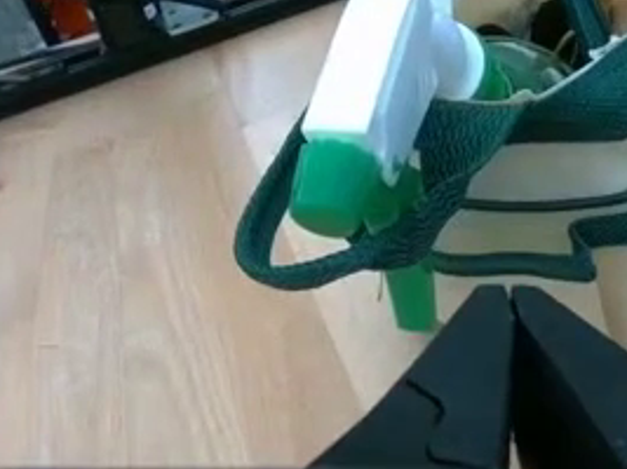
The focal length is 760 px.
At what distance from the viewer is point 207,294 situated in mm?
362

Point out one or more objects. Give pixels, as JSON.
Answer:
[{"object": "white nozzle", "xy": [386, 64]}]

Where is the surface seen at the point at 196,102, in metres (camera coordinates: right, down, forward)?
(-0.080, -0.094, 0.543)

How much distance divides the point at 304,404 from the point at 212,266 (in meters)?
0.110

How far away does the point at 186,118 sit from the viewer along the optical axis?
0.524 m

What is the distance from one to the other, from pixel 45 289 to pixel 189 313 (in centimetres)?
9.4

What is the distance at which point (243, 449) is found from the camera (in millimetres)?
284

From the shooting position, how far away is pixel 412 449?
0.061 m

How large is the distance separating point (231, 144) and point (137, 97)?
146 mm

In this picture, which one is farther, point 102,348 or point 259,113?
point 259,113

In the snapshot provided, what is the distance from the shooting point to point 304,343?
0.315 metres

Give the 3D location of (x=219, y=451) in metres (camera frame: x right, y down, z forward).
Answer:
(-0.032, 0.078, 0.286)

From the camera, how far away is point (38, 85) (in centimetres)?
64.3

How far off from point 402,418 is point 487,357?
0.052ft

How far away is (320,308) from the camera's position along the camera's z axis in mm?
329

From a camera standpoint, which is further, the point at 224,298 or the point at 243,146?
the point at 243,146

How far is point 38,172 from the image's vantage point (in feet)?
1.726

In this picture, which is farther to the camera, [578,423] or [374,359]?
[374,359]
